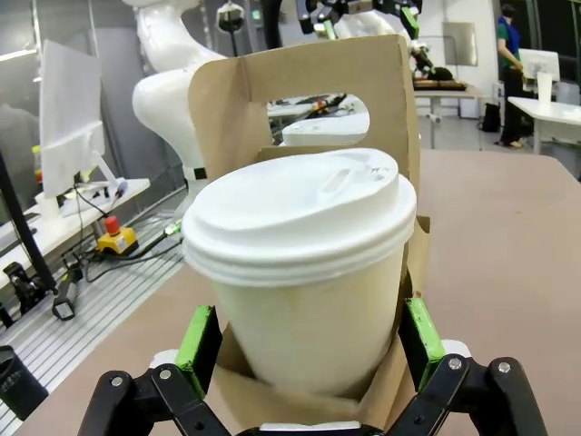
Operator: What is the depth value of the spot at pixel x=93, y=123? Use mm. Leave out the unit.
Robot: 966
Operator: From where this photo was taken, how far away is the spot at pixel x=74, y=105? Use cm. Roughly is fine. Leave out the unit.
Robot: 76
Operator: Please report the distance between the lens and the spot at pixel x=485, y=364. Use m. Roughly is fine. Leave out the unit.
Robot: 0.21
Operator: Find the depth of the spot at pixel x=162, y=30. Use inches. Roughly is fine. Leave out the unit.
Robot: 24
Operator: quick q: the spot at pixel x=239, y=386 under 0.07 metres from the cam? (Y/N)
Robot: N
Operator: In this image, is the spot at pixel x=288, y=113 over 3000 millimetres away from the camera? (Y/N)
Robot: N
